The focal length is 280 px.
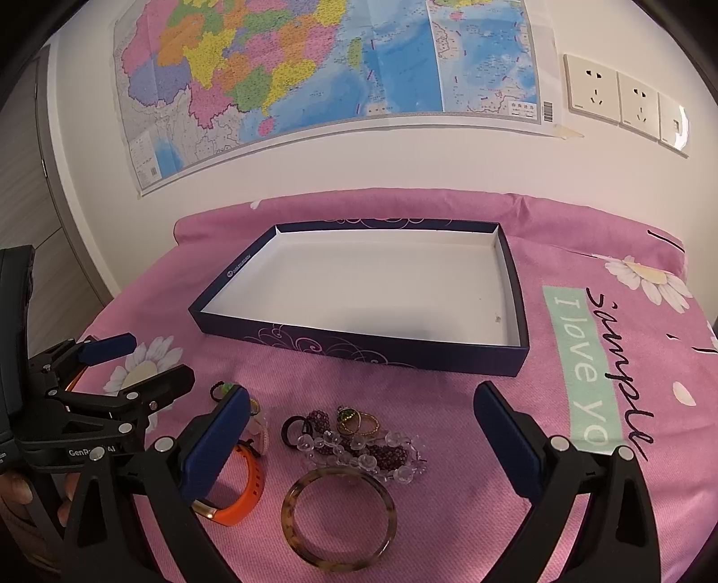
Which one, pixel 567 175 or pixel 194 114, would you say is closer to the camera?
pixel 567 175

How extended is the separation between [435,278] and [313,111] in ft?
1.006

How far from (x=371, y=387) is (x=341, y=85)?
1.260 ft

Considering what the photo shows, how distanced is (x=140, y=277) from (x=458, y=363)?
1.856 ft

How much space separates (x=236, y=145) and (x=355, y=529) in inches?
21.55

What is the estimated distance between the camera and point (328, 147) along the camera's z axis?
14.31 inches

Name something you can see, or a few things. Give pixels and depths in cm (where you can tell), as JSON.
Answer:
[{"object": "tortoiseshell bangle", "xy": [339, 516]}, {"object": "orange wristband", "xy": [245, 498], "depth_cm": 12.0}, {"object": "map", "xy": [314, 67]}]

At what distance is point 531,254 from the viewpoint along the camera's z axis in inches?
10.57

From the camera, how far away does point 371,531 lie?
0.363ft

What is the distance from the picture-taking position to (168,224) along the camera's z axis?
1.922ft

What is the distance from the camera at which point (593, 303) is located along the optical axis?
0.640ft

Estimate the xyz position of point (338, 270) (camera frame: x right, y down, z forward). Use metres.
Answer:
(-0.024, -0.044, 0.298)

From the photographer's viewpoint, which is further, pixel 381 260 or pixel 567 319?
pixel 381 260

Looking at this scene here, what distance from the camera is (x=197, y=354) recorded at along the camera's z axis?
23.4 centimetres

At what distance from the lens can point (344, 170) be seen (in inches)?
15.00

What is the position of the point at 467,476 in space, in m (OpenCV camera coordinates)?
(0.060, 0.093, 0.125)

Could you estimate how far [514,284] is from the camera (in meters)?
0.206

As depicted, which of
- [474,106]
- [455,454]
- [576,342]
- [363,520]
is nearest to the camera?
[363,520]
